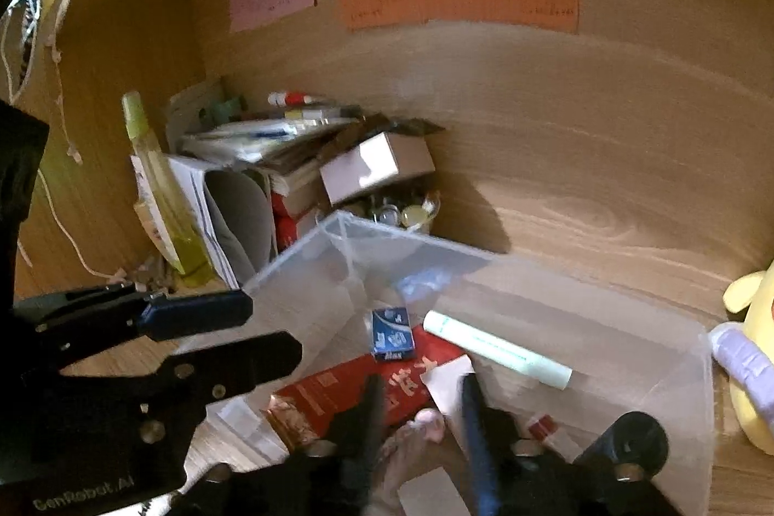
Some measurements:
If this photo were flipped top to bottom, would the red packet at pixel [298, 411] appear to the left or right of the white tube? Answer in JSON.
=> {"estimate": "left"}
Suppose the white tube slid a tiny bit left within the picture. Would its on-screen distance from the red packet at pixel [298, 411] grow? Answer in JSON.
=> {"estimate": "no"}
